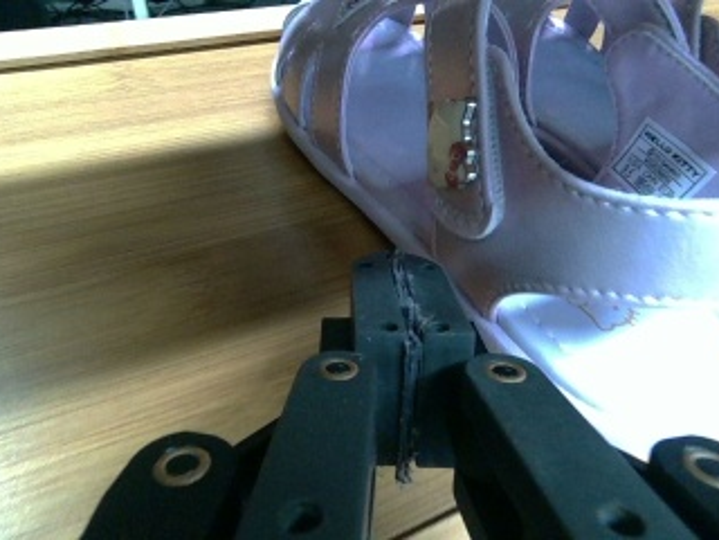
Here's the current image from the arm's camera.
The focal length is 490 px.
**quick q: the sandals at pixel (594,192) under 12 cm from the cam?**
Yes.

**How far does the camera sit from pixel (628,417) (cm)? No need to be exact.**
Approx. 11 cm.

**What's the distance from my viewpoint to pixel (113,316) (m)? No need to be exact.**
Approx. 0.12 m.

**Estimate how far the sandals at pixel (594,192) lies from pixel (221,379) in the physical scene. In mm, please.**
Approx. 85 mm.

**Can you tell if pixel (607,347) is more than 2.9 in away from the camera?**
Yes.

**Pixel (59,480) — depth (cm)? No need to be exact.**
Approx. 9 cm.

